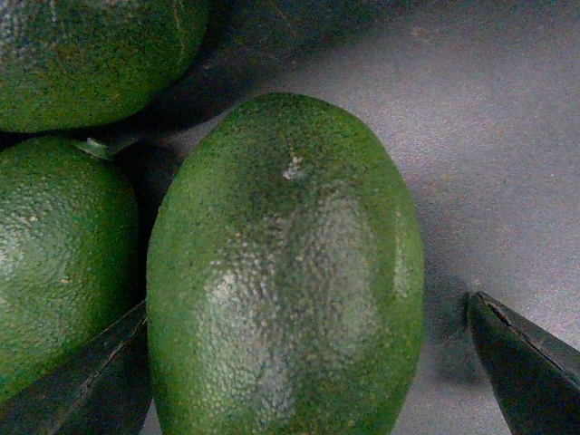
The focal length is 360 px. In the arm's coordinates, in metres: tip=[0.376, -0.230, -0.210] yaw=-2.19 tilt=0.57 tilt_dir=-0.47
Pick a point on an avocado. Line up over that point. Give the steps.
Avocado: at (285, 258)
Spot straight below the gripper: (318, 302)
Offset right in the picture ≈ -0.005 m
Offset up in the picture ≈ 0.014 m
Picture right, in the arm's axes = (cos(yaw), sin(yaw)) = (cos(-2.19), sin(-2.19)) = (-0.580, -0.814)
Picture up, in the arm's axes = (-sin(yaw), cos(yaw)) = (0.814, -0.580)
Move = offset right × picture right + offset up × picture up = -0.005 × (-0.580, -0.814) + 0.014 × (0.814, -0.580) = (0.014, -0.004) m
Goal = tip + move = (0.376, -0.230) + (0.014, -0.004) = (0.390, -0.234) m
Length of the move = √(0.014² + (-0.004)²) = 0.015 m
Already lined up (within 0.02 m)? 0.015 < 0.02, so yes
